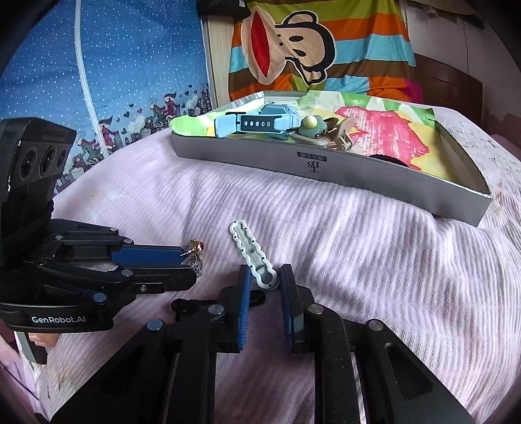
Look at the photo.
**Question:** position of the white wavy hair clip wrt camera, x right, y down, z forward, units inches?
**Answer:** (-0.3, 0.7, 4.9)

